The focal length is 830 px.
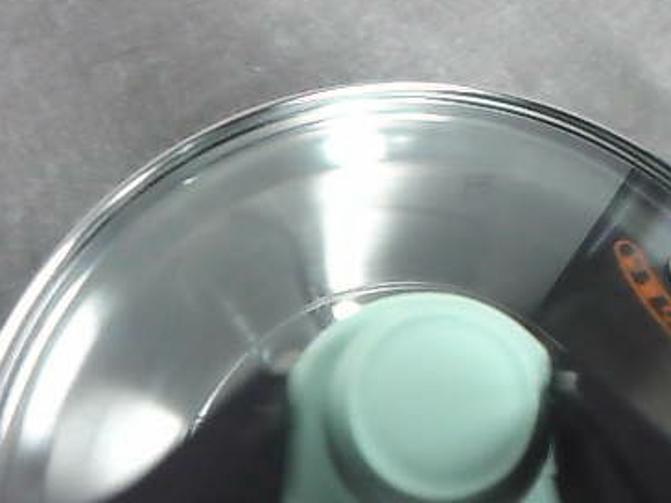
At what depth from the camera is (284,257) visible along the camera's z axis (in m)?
0.183

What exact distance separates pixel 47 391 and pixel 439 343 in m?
0.088

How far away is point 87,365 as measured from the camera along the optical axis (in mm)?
172

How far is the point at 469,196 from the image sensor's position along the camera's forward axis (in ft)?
0.587

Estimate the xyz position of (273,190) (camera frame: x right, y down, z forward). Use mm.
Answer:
(-13, -13, 181)

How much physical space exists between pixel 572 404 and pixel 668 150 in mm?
260

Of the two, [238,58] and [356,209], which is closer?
[356,209]

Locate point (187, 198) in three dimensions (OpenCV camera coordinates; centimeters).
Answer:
(-3.1, -1.1, 17.9)

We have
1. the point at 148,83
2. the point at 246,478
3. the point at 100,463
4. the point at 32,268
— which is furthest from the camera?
the point at 148,83

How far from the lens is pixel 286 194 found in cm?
18.1

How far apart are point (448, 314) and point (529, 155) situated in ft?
0.240

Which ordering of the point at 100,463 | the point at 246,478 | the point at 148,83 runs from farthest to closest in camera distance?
1. the point at 148,83
2. the point at 100,463
3. the point at 246,478

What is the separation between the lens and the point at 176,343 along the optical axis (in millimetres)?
181

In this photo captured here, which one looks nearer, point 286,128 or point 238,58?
point 286,128

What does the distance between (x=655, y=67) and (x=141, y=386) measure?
0.879ft

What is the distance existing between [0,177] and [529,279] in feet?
0.777

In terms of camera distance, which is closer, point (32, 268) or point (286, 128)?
point (286, 128)

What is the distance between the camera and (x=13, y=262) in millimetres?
325

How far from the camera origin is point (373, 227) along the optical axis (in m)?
0.182

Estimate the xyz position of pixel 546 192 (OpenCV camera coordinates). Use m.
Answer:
(0.045, -0.012, 0.176)

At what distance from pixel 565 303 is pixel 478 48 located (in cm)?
20.6

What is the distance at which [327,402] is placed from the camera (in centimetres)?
11.4

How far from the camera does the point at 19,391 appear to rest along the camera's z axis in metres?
0.164
